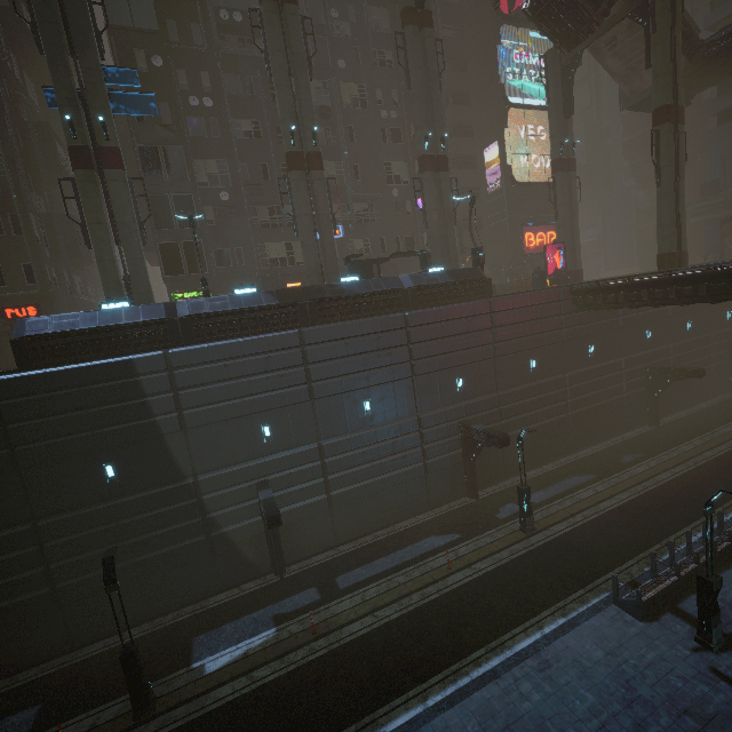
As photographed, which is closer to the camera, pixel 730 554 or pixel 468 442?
pixel 730 554

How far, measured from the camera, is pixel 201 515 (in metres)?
17.2

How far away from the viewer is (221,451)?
17.4 meters

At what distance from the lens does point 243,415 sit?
1747 centimetres

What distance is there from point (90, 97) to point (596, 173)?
65.5 metres

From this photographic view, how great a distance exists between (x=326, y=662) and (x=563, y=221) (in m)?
33.5

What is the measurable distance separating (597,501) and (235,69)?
36.9 m

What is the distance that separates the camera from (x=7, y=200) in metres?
22.2

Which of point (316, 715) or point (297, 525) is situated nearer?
point (316, 715)

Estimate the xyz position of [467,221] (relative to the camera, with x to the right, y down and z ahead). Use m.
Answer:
(10.44, -14.92, 37.75)

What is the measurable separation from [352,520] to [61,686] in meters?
13.1

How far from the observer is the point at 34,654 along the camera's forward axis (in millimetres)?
15164

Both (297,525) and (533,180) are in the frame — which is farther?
(533,180)

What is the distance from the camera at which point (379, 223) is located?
31359mm

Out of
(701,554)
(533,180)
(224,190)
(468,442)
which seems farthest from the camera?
(533,180)

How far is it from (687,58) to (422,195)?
70.3ft

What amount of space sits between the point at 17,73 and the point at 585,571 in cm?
4646

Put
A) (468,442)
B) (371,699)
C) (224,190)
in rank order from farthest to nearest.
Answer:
(224,190) → (468,442) → (371,699)

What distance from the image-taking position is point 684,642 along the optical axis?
479 inches

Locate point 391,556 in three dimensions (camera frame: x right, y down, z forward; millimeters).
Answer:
(1303, 9642, 18531)

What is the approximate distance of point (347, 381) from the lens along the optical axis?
19328mm

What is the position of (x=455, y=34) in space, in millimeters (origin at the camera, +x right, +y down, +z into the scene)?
(8762, -32314, 35719)

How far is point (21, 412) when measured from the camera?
46.7 ft
